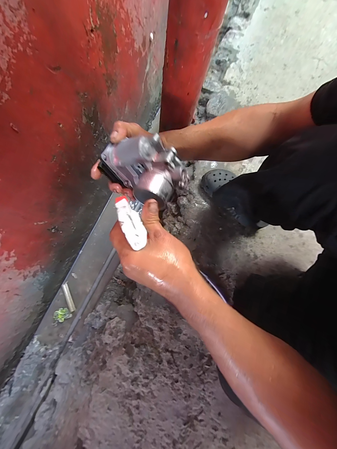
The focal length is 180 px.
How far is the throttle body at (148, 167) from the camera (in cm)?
30.4
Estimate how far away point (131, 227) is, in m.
0.211
